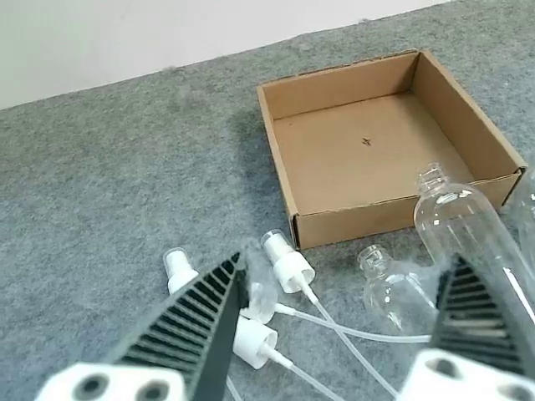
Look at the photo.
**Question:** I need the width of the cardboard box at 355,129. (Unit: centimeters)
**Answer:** Approximately 15.0 cm.

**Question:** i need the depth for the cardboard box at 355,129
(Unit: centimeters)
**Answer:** About 33.2 cm.

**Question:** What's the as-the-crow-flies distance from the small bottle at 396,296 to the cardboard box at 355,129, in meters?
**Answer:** Straight line: 0.156 m.

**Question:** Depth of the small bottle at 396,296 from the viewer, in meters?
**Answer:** It's 0.234 m away.

